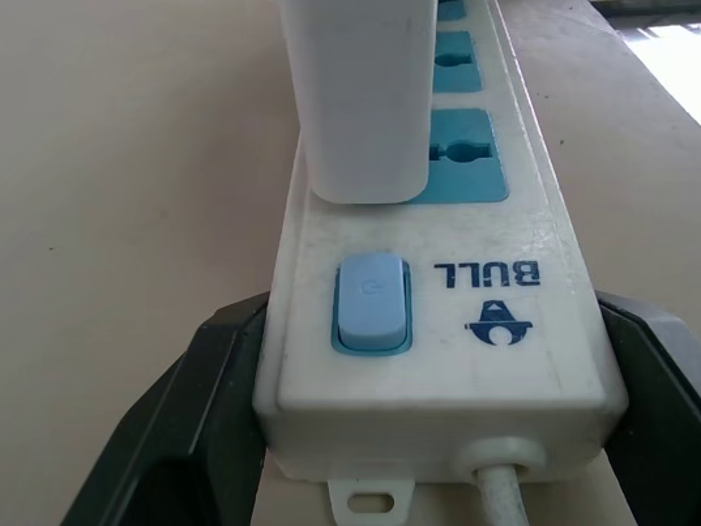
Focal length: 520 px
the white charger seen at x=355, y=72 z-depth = 8.3 centimeters
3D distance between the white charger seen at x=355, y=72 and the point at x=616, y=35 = 20.5 centimeters
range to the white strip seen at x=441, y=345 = 8.3 centimeters
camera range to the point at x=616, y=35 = 23.0 centimeters
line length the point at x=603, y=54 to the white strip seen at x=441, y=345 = 19.4 centimeters
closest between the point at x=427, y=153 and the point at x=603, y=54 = the point at x=427, y=153
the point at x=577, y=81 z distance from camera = 20.2 centimeters
